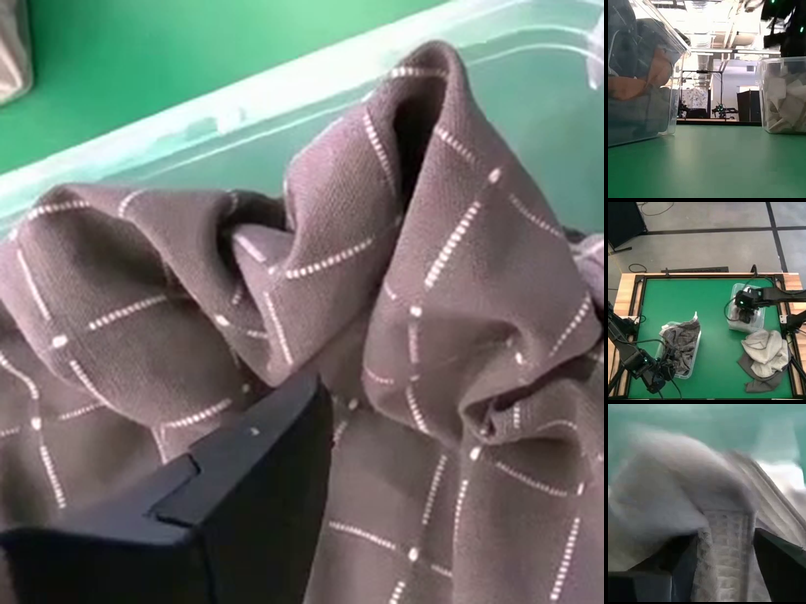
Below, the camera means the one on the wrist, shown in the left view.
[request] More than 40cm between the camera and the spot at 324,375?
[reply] No
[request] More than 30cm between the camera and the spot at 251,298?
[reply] No
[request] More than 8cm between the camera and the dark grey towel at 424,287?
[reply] Yes
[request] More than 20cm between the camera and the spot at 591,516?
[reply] No
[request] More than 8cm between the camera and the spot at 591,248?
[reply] Yes
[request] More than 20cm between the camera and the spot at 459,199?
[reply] No
